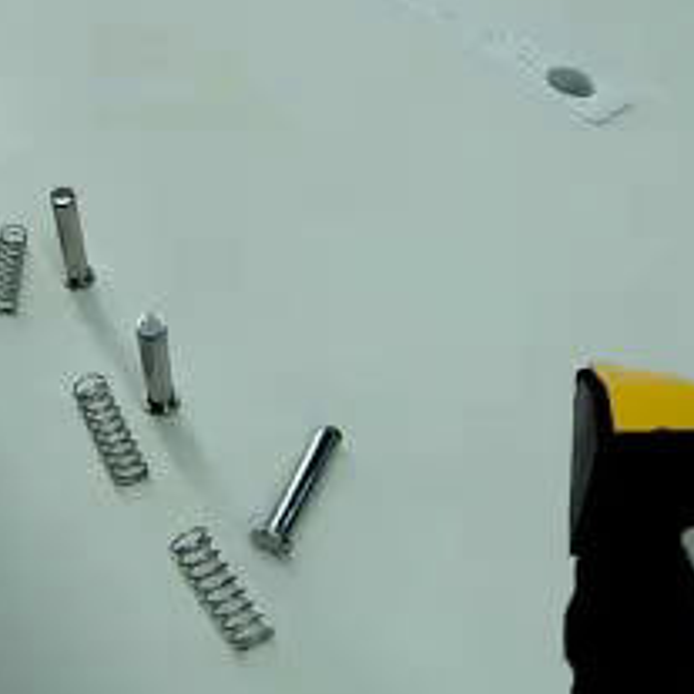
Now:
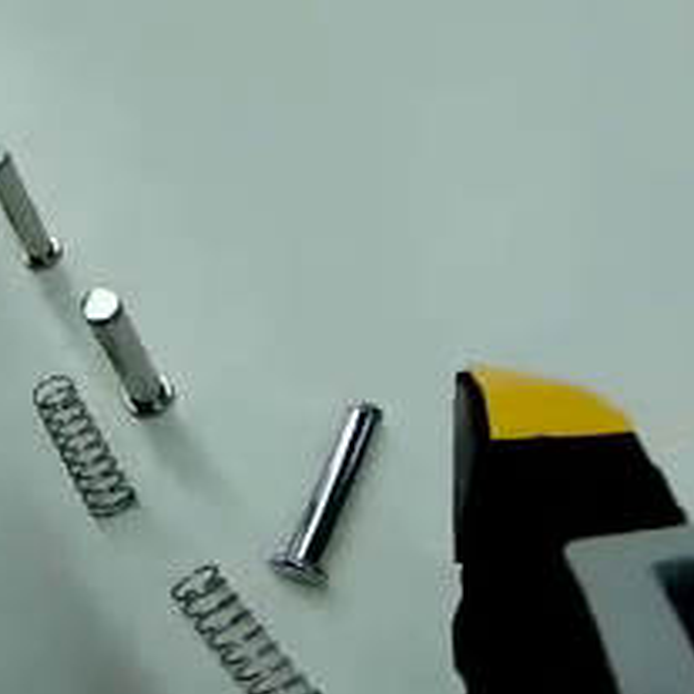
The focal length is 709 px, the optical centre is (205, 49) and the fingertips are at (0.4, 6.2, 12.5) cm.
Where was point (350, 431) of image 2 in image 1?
[315, 445]
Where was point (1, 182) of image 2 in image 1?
[63, 216]
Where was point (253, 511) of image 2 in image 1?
[235, 494]
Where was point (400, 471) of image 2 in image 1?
[349, 478]
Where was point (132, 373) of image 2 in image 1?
[157, 380]
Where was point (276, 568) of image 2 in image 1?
[252, 536]
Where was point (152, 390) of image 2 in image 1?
[167, 395]
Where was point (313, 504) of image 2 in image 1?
[284, 494]
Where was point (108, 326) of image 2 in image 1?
[152, 342]
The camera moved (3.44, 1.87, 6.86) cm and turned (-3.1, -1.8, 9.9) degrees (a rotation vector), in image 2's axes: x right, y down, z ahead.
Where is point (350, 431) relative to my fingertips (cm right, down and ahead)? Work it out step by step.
Match in image 1: (315, 445)
Lens distortion: too large to triangulate
Depth ≈ 18.9 cm
Right of the camera ≈ 4.4 cm
Down from the camera ≈ 11.6 cm
From the fingertips = (right, down, depth) - fingertips = (4.4, 11.6, 18.9) - (0.4, 6.2, 12.5) = (4.0, 5.4, 6.4) cm
Would closing now pinch that exact spot? no
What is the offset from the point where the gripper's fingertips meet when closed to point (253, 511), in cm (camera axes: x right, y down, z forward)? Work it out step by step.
Match in image 1: (235, 494)
Lens distortion: too large to triangulate
Depth ≈ 17.8 cm
Right of the camera ≈ 1.4 cm
Down from the camera ≈ 13.7 cm
From the fingertips = (right, down, depth) - fingertips = (1.4, 13.7, 17.8) - (0.4, 6.2, 12.5) = (1.0, 7.5, 5.3) cm
Would closing now pinch that exact spot? no
